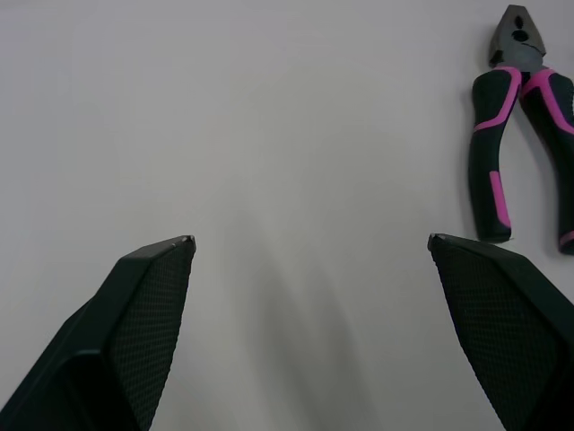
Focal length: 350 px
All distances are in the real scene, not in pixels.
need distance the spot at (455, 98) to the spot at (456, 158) 4.0 centimetres
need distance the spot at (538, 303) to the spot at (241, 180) 14.2 centimetres
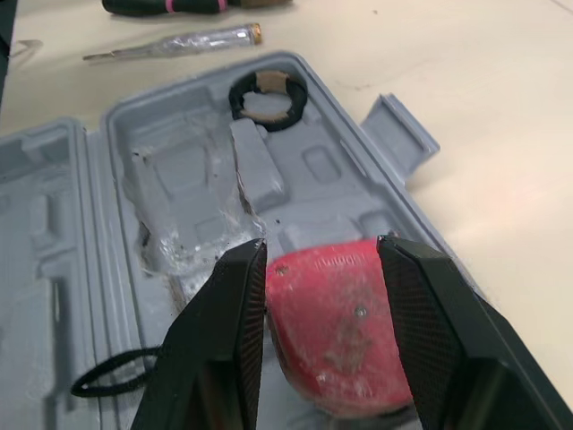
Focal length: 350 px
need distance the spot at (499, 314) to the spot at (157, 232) 14.7 centimetres
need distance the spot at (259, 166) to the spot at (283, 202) 2.3 centimetres
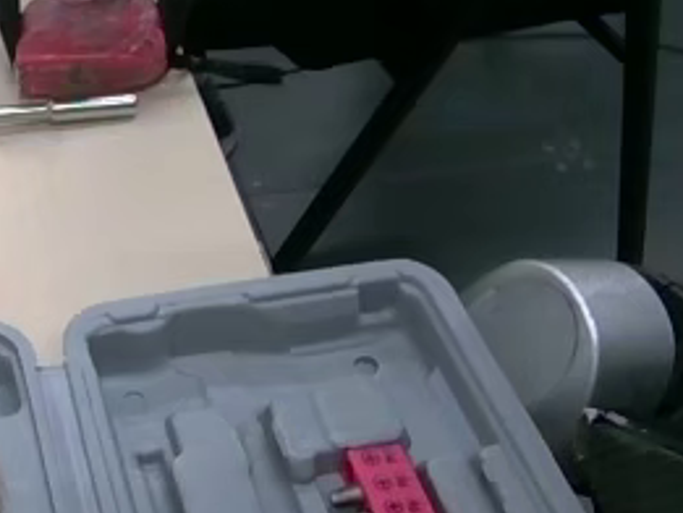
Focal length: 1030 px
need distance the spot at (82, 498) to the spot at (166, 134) 16.8 centimetres
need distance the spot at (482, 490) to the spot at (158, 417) 9.1 centimetres
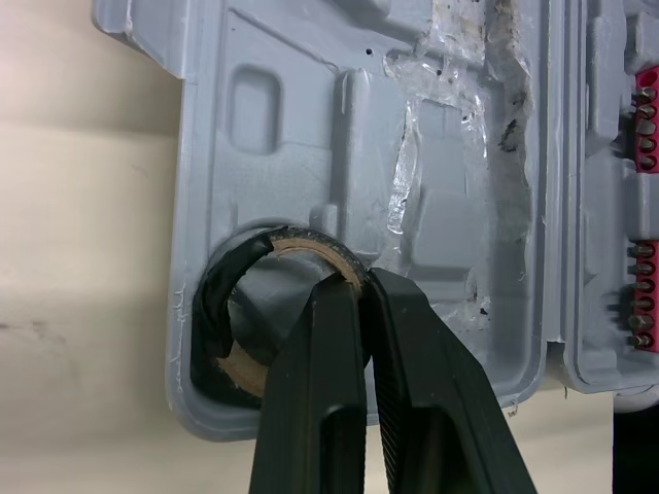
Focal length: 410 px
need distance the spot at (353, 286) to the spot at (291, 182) 3.6 centimetres
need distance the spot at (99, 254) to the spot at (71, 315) 1.7 centimetres
